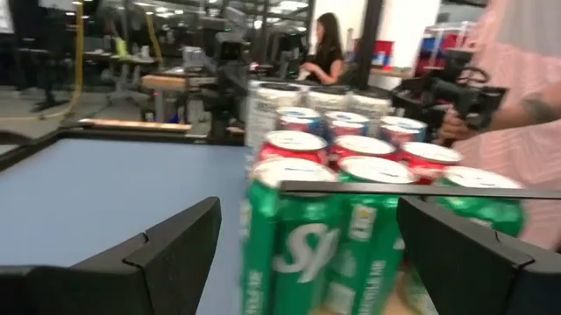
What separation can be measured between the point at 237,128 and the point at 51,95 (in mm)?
4238

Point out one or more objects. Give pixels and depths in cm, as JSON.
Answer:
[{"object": "pink shirt", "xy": [506, 73], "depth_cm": 164.9}, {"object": "green cans", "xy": [289, 245], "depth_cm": 15.9}]

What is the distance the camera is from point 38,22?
342.4 centimetres

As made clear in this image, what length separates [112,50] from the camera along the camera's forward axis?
12.470ft

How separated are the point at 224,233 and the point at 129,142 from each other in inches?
17.36

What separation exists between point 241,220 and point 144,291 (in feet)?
1.27

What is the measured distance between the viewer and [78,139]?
66.5cm

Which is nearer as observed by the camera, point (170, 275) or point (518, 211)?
point (170, 275)

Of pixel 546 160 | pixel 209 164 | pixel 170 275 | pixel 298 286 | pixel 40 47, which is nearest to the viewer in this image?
pixel 170 275

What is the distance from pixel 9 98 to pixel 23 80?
54.3 cm

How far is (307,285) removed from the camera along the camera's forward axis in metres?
0.17

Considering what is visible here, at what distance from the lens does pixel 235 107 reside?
71.4cm

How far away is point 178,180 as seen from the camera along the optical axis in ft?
1.76

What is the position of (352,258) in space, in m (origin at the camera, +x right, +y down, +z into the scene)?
(0.048, 0.068, 0.194)

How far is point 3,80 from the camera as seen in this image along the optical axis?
370.1 cm

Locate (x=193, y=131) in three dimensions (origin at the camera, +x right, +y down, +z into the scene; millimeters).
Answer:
(-243, -76, 767)

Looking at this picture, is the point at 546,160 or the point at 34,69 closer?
the point at 546,160

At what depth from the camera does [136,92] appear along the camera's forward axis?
4.16 metres
